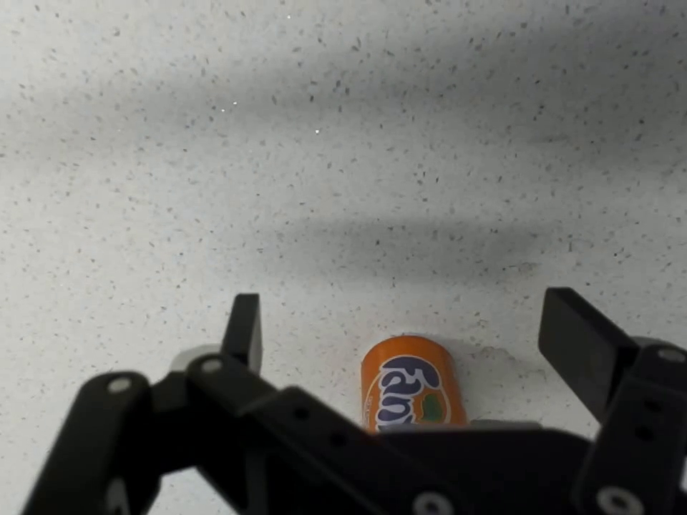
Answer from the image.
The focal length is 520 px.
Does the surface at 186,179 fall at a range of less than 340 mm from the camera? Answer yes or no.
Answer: Yes
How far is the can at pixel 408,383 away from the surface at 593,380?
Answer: 154 mm
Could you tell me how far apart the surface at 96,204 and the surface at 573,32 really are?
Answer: 246 mm
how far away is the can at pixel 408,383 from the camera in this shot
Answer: 283 mm
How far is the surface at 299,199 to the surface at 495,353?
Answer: 152 mm
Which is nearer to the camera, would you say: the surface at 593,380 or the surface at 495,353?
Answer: The surface at 593,380
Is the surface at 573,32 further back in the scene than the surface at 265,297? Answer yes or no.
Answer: No
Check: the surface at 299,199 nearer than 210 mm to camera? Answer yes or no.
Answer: No
